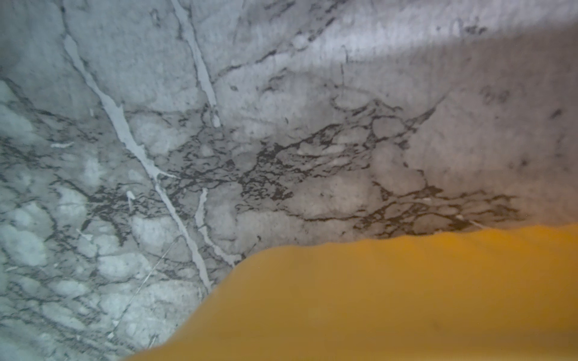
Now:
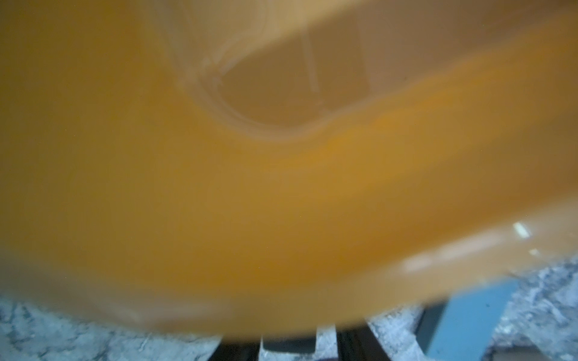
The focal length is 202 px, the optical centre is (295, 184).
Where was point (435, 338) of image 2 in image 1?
out of view
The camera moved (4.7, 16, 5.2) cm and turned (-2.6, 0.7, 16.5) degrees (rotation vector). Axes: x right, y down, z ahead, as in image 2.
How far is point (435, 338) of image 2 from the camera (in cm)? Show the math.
Same point in image 1: out of view, so can't triangulate
Depth by eye ≈ 8.6 cm
